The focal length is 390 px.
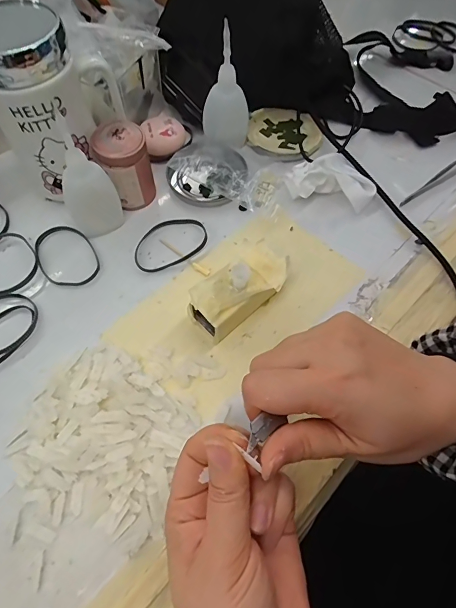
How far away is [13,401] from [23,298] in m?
0.086

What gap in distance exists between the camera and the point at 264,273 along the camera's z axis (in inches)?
11.83

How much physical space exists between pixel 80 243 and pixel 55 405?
0.478 feet

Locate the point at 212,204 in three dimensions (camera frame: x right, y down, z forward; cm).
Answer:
(-1.5, -9.6, 37.0)

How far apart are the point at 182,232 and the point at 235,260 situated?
78mm

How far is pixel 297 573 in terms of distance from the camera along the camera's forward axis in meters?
0.200

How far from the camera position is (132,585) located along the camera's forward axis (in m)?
0.232

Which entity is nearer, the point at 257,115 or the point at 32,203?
the point at 32,203

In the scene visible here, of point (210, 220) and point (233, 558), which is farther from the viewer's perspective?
point (210, 220)

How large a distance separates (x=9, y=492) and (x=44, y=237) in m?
0.208

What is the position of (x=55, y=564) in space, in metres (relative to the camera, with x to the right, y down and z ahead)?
(-0.107, 0.161, 0.238)

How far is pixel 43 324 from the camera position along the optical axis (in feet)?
1.028

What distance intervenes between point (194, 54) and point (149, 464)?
42.1 centimetres

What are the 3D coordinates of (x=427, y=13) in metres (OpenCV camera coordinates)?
(0.367, -0.536, 0.710)

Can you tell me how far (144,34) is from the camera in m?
0.371

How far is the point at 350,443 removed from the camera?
0.636 feet

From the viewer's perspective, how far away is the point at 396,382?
0.196 meters

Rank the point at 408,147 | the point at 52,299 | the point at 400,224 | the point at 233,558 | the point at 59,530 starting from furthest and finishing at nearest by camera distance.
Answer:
the point at 408,147
the point at 400,224
the point at 52,299
the point at 59,530
the point at 233,558

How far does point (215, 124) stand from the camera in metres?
0.384

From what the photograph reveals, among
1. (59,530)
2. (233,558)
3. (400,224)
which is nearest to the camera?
(233,558)

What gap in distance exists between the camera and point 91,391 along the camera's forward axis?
27.0cm

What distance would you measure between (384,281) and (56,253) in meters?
0.289
